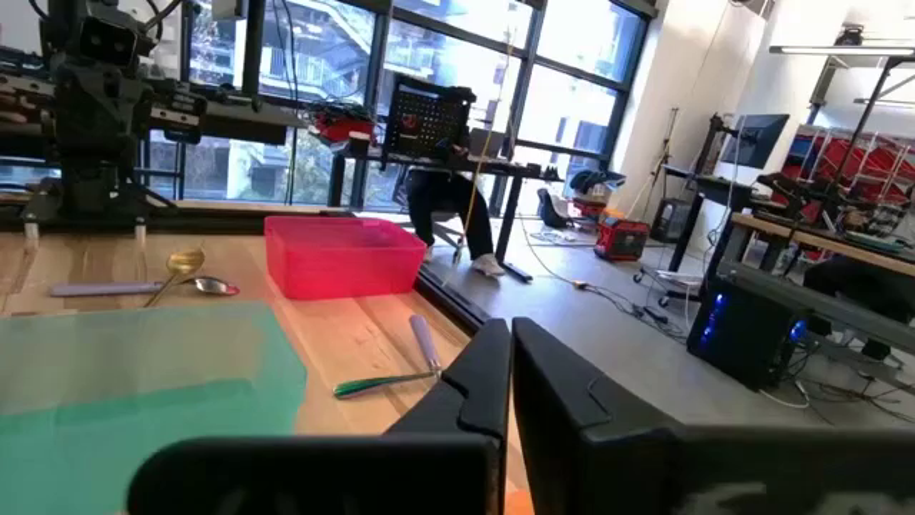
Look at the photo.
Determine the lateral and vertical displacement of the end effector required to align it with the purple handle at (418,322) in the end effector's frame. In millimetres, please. You'd move 64 millimetres to the left and 192 millimetres down.
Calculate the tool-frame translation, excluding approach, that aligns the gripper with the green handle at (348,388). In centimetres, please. The sideways and vertical offset from the gripper's axis to the green handle at (348,388) is 11.3 centimetres to the left and 19.2 centimetres down.
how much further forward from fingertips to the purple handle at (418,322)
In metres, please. About 0.359 metres, forward only.
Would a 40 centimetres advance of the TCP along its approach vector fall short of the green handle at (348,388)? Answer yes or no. No
